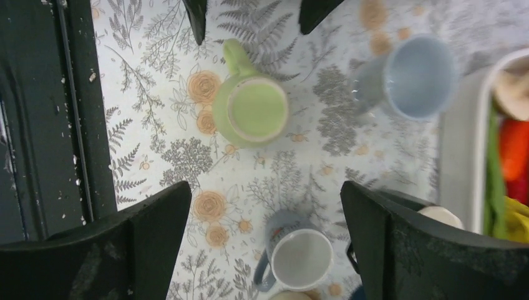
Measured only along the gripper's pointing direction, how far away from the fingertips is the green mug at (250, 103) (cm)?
10.2 cm or so.

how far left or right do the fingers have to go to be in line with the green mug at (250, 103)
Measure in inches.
I'd say 0.5 in left.

